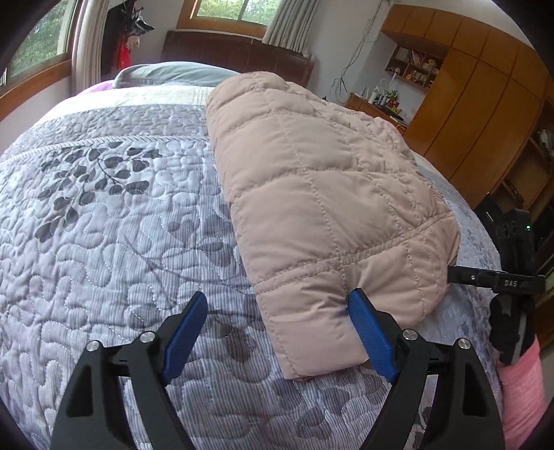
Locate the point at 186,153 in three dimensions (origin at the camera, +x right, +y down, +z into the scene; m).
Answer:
(-0.109, -0.099, 0.228)

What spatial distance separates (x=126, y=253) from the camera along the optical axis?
13.0cm

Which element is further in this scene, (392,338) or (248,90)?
(248,90)

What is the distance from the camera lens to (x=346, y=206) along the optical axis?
120 mm

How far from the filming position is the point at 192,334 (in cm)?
8.7

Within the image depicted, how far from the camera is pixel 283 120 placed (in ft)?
0.468

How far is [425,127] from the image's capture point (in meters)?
1.489

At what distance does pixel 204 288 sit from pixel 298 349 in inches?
2.92

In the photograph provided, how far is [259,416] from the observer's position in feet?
0.298

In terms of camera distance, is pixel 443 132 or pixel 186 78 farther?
pixel 443 132

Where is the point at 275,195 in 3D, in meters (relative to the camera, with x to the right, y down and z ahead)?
(-0.001, -0.022, 0.118)

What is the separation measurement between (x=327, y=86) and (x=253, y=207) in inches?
117.24

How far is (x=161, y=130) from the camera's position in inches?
9.65

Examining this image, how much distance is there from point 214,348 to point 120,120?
34.5 cm

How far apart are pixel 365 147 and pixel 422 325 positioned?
179 millimetres

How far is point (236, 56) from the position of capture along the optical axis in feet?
5.595

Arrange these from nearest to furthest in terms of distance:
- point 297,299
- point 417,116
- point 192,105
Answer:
1. point 297,299
2. point 192,105
3. point 417,116

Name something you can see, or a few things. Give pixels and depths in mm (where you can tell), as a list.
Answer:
- lilac quilted bedspread (103, 242): 126 mm
- black phone mount (512, 256)
- beige-pink quilted jacket (321, 204): 115 mm
